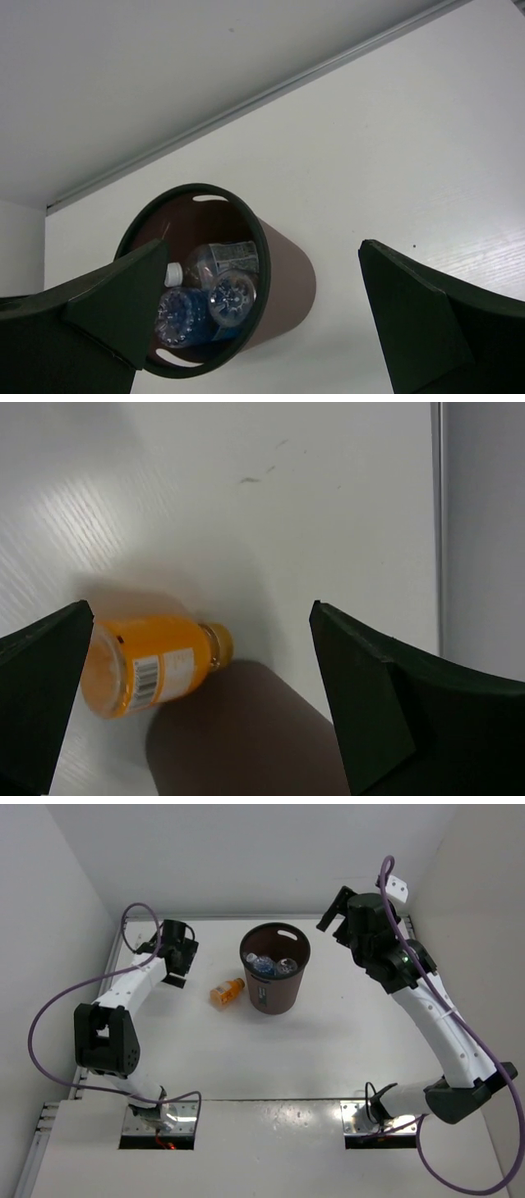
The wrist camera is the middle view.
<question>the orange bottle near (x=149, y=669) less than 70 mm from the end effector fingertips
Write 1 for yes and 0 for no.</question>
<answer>0</answer>
